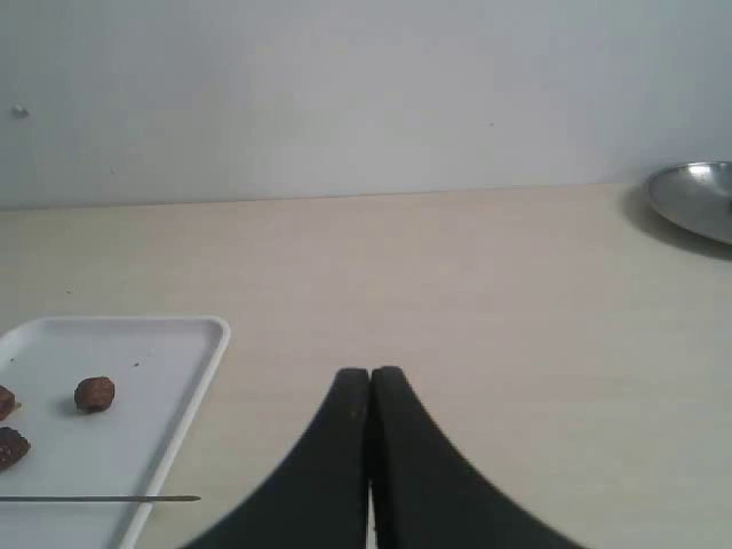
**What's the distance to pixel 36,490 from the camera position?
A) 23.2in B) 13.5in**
B

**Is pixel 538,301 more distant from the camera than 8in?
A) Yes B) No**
A

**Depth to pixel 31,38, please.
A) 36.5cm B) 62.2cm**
B

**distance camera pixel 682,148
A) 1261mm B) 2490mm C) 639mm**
C

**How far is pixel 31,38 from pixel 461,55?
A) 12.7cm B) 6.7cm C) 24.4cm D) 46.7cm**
D

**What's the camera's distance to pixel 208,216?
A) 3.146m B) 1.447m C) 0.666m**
C

